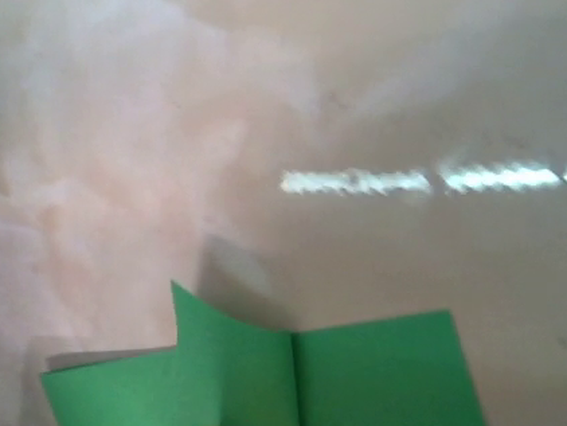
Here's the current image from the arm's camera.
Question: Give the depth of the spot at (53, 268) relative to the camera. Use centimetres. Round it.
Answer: 11 centimetres

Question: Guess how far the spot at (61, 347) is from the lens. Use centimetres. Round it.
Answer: 11 centimetres

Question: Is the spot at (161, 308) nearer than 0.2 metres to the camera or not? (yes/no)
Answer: Yes

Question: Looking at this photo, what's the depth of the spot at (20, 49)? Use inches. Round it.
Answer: 4 inches

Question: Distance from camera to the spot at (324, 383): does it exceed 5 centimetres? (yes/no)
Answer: Yes

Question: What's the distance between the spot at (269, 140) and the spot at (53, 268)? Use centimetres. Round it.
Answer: 6 centimetres

